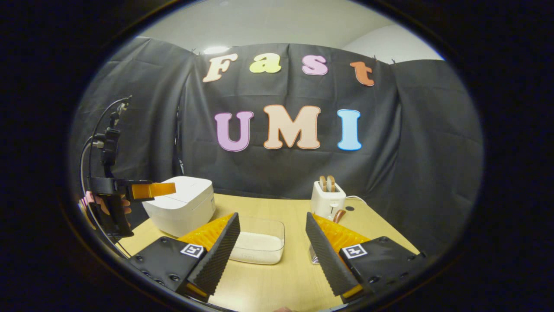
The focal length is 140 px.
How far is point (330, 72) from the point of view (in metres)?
0.765

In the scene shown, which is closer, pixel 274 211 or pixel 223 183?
pixel 274 211

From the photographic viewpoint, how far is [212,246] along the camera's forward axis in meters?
0.072

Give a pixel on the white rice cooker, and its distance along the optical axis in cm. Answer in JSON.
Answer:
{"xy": [179, 206], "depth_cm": 31.0}

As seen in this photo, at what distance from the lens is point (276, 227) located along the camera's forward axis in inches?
17.18

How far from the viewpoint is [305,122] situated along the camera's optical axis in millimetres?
829

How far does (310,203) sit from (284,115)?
2.045 feet

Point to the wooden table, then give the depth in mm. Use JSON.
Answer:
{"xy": [277, 208], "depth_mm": 700}

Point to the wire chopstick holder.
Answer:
[314, 255]

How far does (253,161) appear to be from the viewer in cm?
89.6

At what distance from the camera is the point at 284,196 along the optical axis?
92.3 cm

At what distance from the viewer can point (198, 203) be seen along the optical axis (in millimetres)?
395

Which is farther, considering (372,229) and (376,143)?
(376,143)

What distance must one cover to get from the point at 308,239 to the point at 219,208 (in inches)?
18.85

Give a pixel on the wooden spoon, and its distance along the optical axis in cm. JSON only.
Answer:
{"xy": [339, 215], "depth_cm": 37.4}

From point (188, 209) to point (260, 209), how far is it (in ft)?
1.337

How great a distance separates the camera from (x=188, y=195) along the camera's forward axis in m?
0.382

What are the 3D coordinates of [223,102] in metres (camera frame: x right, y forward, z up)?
(-0.359, 0.800, 0.435)

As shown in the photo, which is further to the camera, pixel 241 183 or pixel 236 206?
pixel 241 183

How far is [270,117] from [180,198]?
709 millimetres

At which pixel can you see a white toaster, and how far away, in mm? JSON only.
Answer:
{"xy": [327, 199], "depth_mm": 527}

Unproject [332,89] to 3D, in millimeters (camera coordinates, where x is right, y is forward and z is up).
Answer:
(381, 784, 560)
